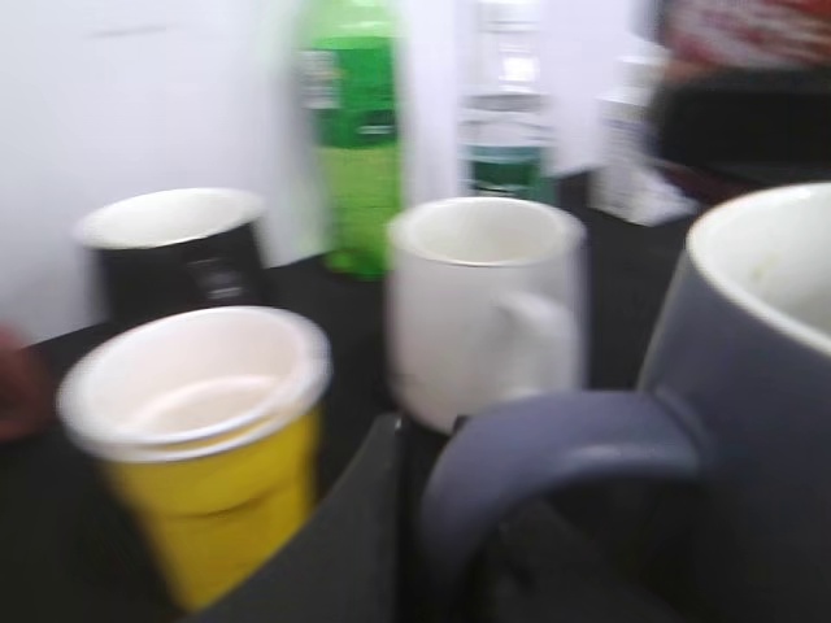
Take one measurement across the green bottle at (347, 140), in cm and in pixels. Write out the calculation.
Physical span ≈ 5.2 cm
Edge pixels: (317, 142), (398, 138)
Span in the image = √((398 − 317)² + (142 − 138)²) = 81 px
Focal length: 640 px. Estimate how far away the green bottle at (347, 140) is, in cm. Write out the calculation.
Distance from the camera = focal length × physical span / span in the image = 640 × 5.2 / 81 = 41.1 cm
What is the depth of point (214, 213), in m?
0.344
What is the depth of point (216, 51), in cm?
40.3
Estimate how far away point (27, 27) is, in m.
0.340
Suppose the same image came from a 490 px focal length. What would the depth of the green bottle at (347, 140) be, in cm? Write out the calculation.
Distance from the camera = focal length × physical span / span in the image = 490 × 5.2 / 81 = 31.5 cm
